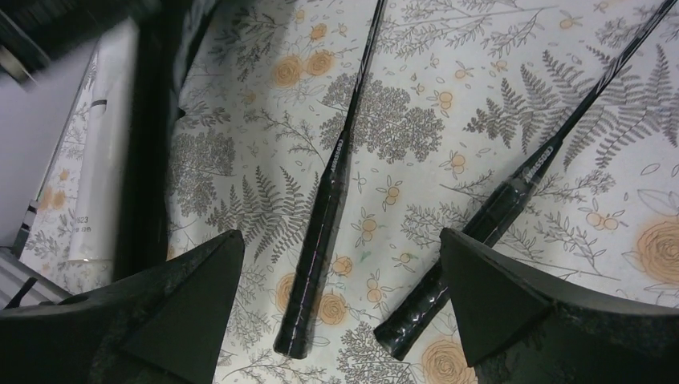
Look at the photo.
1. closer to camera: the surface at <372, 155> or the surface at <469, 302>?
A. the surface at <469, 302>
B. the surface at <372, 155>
A
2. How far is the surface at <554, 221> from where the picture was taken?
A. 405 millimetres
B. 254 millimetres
B
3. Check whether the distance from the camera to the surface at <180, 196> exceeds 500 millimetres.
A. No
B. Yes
A
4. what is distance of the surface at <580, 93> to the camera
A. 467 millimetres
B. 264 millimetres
B
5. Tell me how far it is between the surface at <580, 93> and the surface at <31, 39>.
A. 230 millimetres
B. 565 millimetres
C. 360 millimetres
C
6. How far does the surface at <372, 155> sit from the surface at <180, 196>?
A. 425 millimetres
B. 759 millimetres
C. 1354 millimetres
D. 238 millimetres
D
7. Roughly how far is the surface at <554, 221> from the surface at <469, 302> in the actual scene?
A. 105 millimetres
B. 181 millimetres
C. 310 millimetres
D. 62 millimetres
B
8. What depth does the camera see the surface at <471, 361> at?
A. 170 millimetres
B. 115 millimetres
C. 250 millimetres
B
